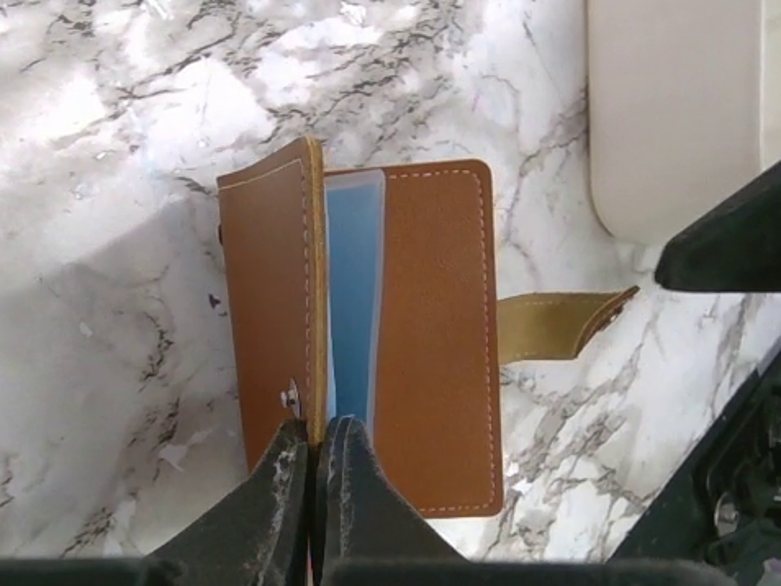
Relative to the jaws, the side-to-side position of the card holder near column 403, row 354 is 20 mm to the right.
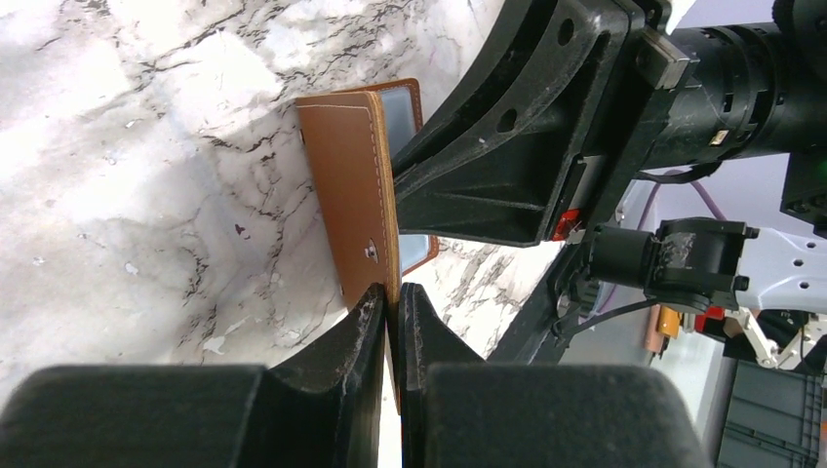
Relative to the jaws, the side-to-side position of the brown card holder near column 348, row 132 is 14 mm to the left.
